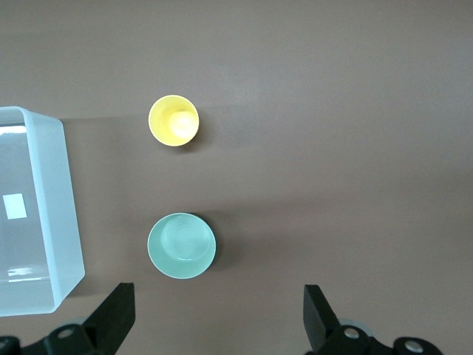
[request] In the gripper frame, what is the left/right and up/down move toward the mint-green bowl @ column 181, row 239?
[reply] Left by 10.0 centimeters, down by 8.4 centimeters
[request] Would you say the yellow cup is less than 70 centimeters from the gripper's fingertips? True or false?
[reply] True
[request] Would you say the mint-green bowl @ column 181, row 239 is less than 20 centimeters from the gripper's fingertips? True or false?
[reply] False
